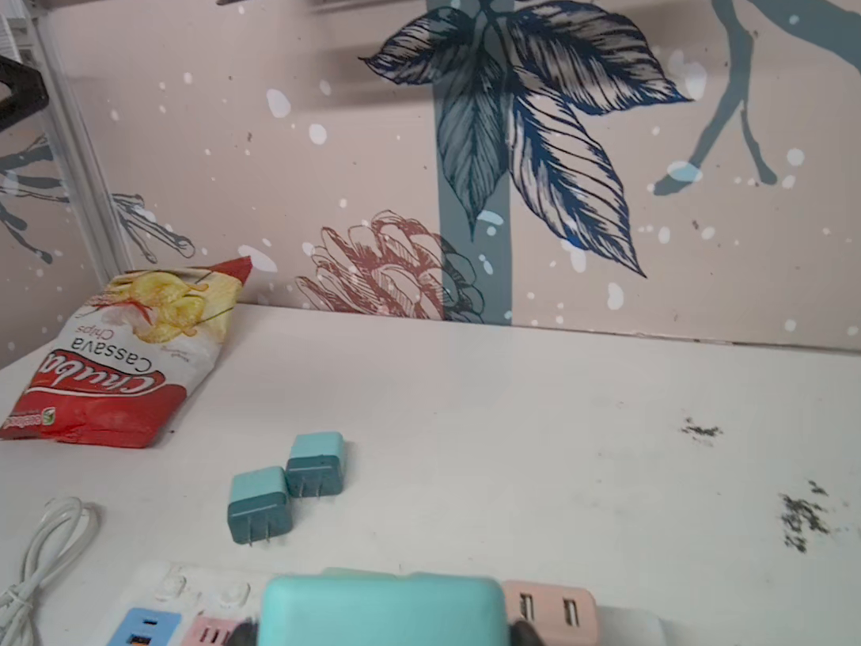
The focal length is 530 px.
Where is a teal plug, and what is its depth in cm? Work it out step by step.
Position in the image: (315, 468)
Edges: (314, 433), (314, 495)
Apparent size = 495 - 433 = 62 px
Actual size ≈ 4.5 cm
Distance = focal length * actual size / apparent size = 530 * 4.5 / 62 = 38.5 cm
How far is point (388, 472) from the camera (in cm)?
42.4
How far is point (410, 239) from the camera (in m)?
0.665
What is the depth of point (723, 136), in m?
0.495
